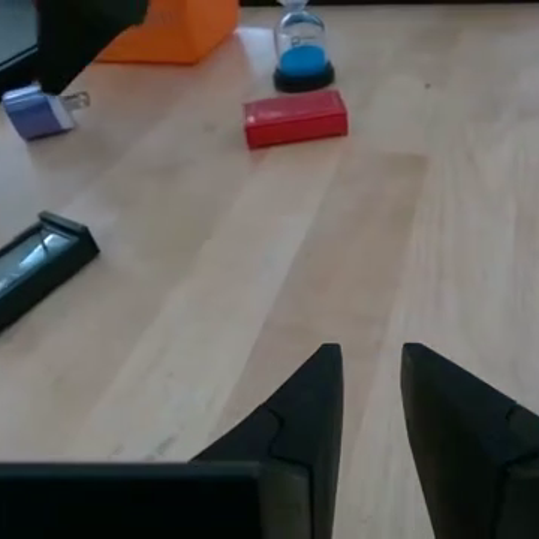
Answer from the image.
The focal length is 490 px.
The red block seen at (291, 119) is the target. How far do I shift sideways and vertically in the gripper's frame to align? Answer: 2.9 centimeters to the left, 4.4 centimeters up
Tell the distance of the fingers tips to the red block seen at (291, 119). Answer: about 20.9 centimeters
